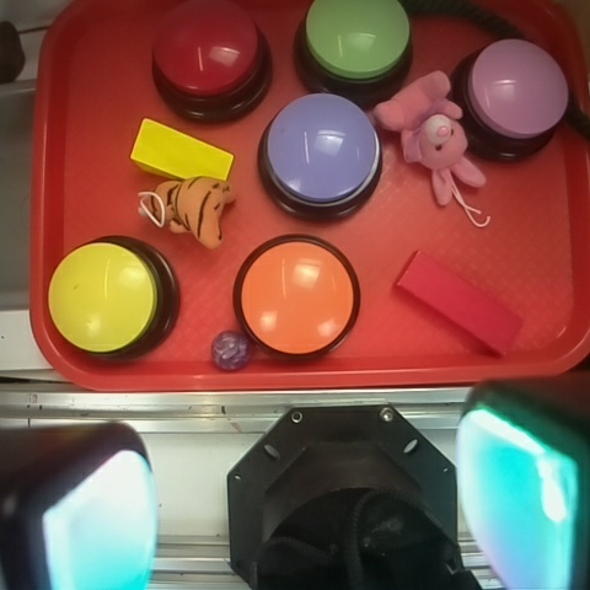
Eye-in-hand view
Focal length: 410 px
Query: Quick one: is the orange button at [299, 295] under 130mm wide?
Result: yes
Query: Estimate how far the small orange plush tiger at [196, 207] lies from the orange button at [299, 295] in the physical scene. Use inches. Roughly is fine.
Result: 3in
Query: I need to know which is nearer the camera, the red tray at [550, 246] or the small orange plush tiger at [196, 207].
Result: the small orange plush tiger
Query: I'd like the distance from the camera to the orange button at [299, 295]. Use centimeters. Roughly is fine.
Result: 26cm
